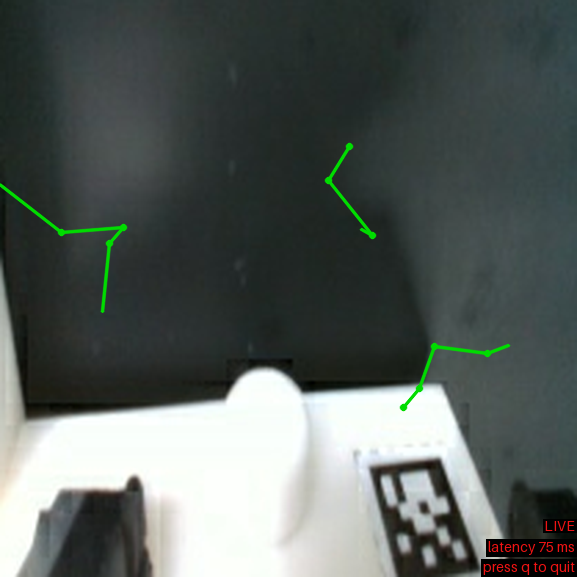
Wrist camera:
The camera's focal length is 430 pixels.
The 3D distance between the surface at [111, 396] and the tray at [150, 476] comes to 22 mm.
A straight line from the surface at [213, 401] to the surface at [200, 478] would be 25 mm long.
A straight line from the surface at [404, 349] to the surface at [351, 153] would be 40 mm long.
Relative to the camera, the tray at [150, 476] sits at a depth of 93 mm.
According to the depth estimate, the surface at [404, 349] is 125 mm from the camera.
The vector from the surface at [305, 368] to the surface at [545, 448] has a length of 92 mm.
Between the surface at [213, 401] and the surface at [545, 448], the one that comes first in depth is the surface at [213, 401].
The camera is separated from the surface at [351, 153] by 104 mm.
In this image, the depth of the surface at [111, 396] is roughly 108 mm.
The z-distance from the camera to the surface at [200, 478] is 93 mm.
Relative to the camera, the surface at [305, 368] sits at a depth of 121 mm.
